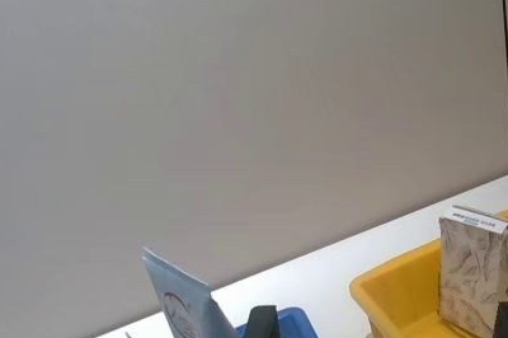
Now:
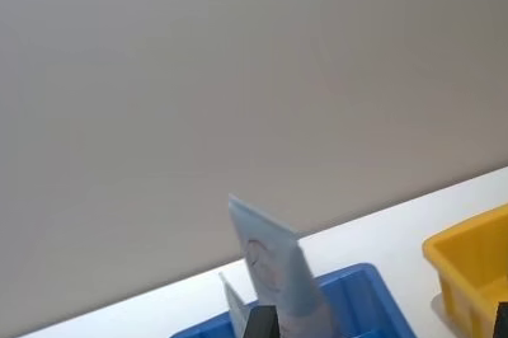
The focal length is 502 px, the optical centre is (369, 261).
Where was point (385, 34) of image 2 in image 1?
[309, 79]
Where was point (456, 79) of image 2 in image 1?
[382, 120]
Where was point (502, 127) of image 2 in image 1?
[430, 164]
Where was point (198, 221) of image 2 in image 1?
[123, 269]
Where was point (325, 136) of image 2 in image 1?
[254, 179]
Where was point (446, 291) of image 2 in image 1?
[375, 331]
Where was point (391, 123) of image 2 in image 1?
[320, 164]
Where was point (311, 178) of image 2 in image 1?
[241, 220]
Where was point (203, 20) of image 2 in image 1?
[121, 68]
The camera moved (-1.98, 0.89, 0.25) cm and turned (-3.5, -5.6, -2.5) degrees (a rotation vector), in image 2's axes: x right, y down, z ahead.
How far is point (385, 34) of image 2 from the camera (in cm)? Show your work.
Match in image 1: (309, 79)
Lens distortion: small
Corrected for the turn = (309, 79) rotated by (3.5, 5.6, 2.5) degrees = (366, 43)
Disparity in x = 366 - 385 = -19 px
Pixels from centre = 366 - 369 = -3 px
Depth = (focal length · move right - pixels from centre · move ahead) / disparity = (502 · (-1.98) - (-3) · 0.25) / (-19) = (-993.96 - (-0.75)) / (-19) = -993.21 / (-19) = 52.3 cm
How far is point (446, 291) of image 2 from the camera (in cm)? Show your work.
Match in image 1: (375, 331)
Lens distortion: small
Corrected for the turn = (375, 331) rotated by (3.5, 5.6, 2.5) degrees = (422, 302)
Disparity in x = 422 - 446 = -24 px
Pixels from centre = 422 - 369 = 53 px
Depth = (focal length · move right - pixels from centre · move ahead) / disparity = (502 · (-1.98) - 53 · 0.25) / (-24) = (-993.96 - 13.25) / (-24) = -1007.21 / (-24) = 42.0 cm
